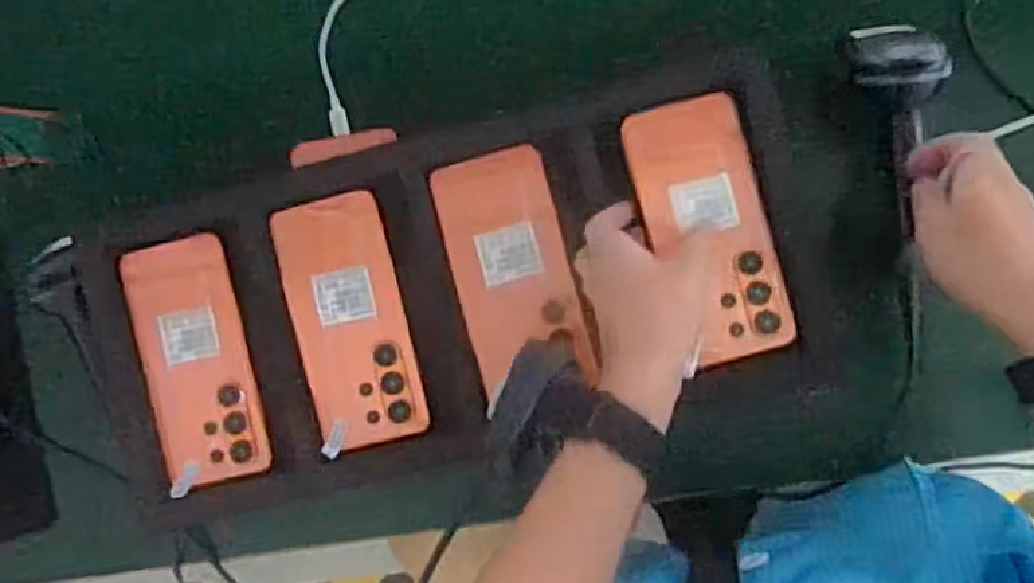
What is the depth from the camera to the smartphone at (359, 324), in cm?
58.5
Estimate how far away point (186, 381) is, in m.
0.596
